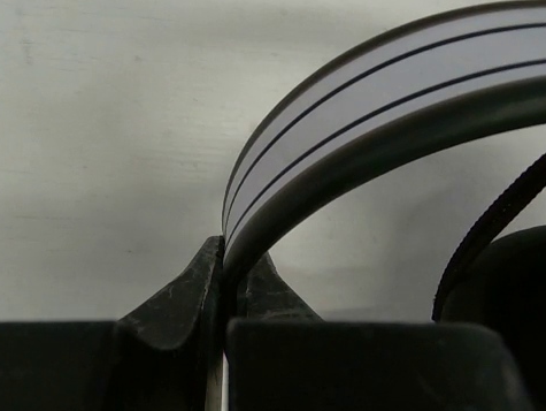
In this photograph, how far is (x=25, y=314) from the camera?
0.222 m

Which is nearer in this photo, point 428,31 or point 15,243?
point 428,31

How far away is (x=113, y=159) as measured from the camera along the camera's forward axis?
22.8cm

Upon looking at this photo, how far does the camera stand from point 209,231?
237 mm

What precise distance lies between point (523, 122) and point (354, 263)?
17.6cm

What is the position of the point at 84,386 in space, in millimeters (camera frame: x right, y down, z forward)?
(-15, 14, 35)

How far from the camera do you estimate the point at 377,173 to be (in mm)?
87

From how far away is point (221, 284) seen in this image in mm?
110

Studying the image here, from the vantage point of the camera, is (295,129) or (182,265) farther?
(182,265)

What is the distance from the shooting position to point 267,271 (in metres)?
0.113

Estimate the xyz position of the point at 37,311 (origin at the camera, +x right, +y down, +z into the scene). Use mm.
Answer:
(-120, 54, 223)

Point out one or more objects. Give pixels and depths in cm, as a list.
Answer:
- headband [412,67]: 9.5 cm

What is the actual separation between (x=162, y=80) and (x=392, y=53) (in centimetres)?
15.8

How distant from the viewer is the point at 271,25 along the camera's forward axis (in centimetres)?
24.1

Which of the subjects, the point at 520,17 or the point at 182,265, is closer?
the point at 520,17

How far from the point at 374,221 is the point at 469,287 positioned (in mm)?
68

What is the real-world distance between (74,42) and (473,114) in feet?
0.689

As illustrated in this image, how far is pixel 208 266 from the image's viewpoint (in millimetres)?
115
